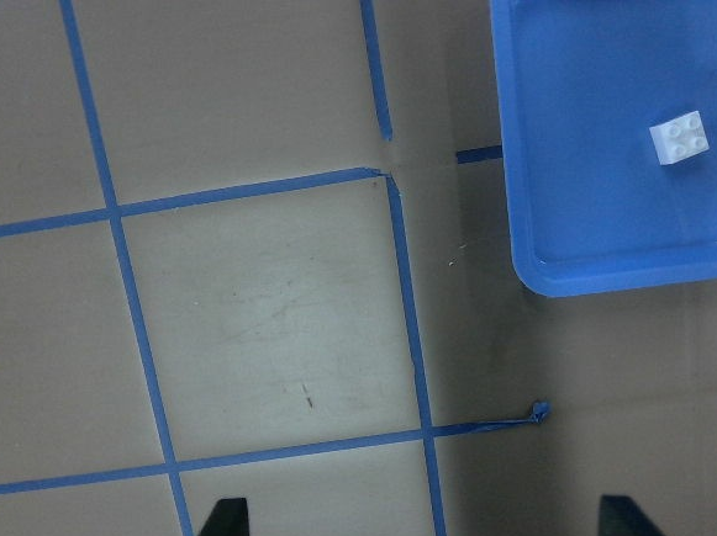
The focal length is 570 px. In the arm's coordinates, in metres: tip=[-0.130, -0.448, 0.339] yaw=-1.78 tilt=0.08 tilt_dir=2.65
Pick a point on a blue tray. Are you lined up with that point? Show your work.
Blue tray: at (594, 73)
Going straight down, the gripper lands at: (405, 290)
Offset right in the image: about 0.153 m
Offset up in the image: about 0.180 m
Image right, in the arm's axes = (cos(yaw), sin(yaw)) = (cos(-1.78), sin(-1.78)) = (-0.208, -0.978)
Image up, in the arm's axes = (-sin(yaw), cos(yaw)) = (0.978, -0.208)
Move = offset right * image right + offset up * image up = 0.153 * (-0.208, -0.978) + 0.180 * (0.978, -0.208) = (0.144, -0.187) m
Target = tip + move = (-0.130, -0.448) + (0.144, -0.187) = (0.014, -0.635) m
Distance to move = sqrt(0.144^2 + (-0.187)^2) = 0.236 m
Lined up (within 0.02 m)? 0.236 >= 0.02, so no
